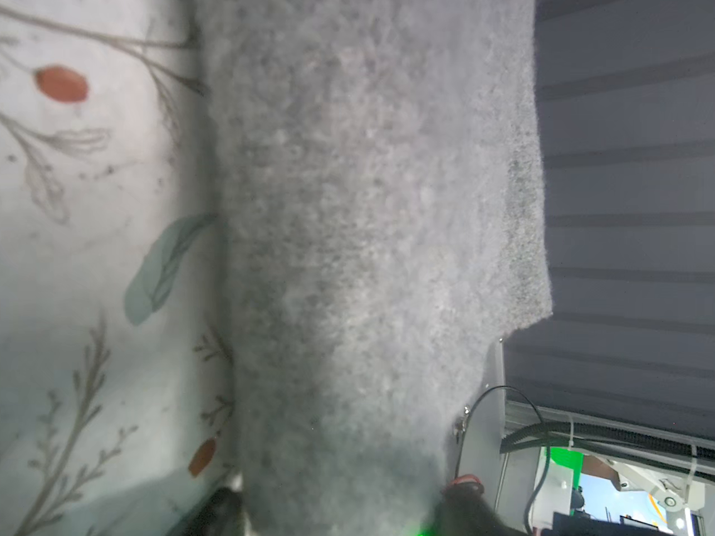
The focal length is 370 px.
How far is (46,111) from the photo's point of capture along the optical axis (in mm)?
61

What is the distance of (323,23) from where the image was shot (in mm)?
64

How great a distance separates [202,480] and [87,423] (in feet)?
0.108

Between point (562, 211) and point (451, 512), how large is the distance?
0.345m

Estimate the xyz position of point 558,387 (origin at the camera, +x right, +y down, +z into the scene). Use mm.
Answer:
(242, 137, 461)

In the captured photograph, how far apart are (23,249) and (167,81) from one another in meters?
0.042

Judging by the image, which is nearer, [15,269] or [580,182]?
[15,269]

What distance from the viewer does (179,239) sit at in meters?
0.082

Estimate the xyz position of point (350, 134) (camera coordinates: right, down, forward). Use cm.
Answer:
(-0.1, -2.2, 6.9)

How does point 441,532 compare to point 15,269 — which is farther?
point 441,532

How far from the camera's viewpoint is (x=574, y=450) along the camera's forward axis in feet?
1.475

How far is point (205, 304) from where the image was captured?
0.287 ft

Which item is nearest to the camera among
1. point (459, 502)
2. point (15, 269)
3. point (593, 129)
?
point (15, 269)

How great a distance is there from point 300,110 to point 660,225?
38.3 cm

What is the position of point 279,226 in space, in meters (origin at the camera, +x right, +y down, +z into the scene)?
(-0.014, -0.007, 0.067)

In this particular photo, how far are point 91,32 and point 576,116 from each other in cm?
35.2

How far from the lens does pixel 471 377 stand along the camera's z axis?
0.132 meters

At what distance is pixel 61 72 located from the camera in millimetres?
63

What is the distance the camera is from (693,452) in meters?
0.408

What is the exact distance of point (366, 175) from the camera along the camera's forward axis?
0.072 meters

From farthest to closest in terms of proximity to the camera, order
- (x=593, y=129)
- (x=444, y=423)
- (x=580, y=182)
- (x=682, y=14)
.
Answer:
(x=580, y=182) → (x=593, y=129) → (x=682, y=14) → (x=444, y=423)

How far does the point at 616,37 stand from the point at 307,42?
0.322m
